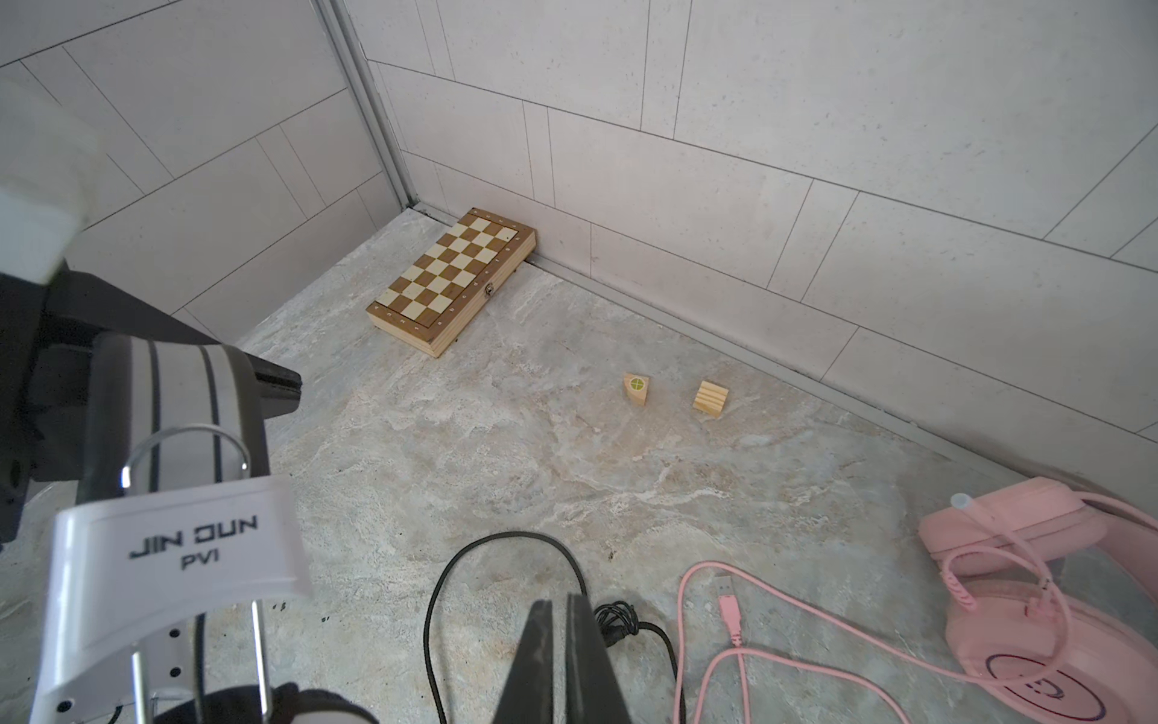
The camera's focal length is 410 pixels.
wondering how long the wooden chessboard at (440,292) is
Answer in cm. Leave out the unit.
24.1
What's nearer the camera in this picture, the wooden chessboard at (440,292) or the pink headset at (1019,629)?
pink headset
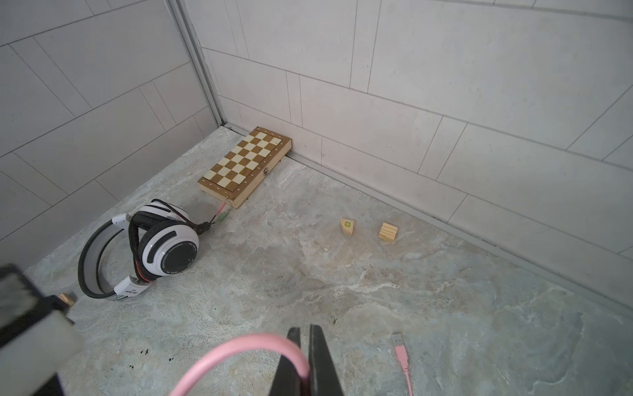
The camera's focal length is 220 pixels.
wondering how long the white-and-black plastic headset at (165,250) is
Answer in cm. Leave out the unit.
23.2
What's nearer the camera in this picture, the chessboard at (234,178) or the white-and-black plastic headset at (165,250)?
white-and-black plastic headset
